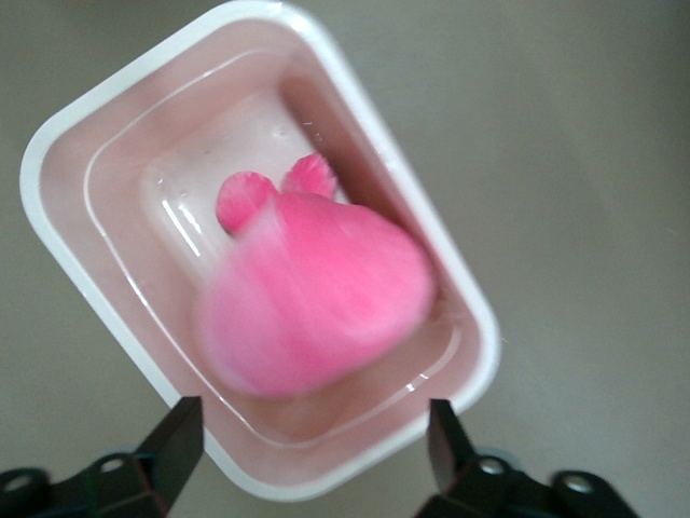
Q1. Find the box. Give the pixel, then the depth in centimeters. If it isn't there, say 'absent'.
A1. (65, 140), 29.0 cm

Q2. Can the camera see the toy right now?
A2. yes

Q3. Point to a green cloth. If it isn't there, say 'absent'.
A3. absent

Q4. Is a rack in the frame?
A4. no

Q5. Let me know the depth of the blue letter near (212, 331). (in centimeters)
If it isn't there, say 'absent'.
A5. absent

